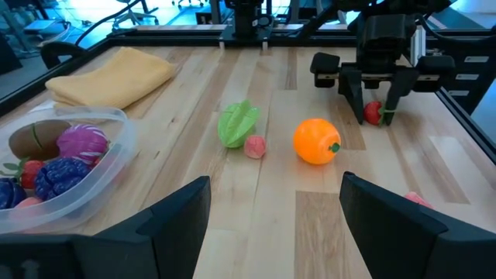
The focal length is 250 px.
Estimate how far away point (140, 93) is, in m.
0.450
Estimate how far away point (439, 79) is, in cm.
35.4
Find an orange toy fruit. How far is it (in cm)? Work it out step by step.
Location: (315, 139)
Endpoints: (294, 141), (340, 141)
Size in the image = 340 - 294 = 46 px
Actual size ≈ 5.4 cm
Distance = focal length · actual size / size in the image = 250 · 5.4 / 46 = 29.3 cm
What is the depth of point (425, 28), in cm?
56.5
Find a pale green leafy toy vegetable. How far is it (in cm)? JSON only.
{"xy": [240, 115], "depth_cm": 33.8}
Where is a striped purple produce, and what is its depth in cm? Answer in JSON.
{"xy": [81, 142], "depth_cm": 28.8}
